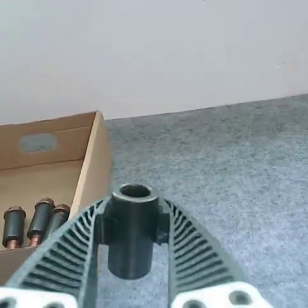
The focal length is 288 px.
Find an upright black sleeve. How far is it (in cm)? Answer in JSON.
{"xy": [133, 251], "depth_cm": 12.2}
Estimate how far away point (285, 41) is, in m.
0.408
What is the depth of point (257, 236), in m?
0.258
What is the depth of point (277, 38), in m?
0.406
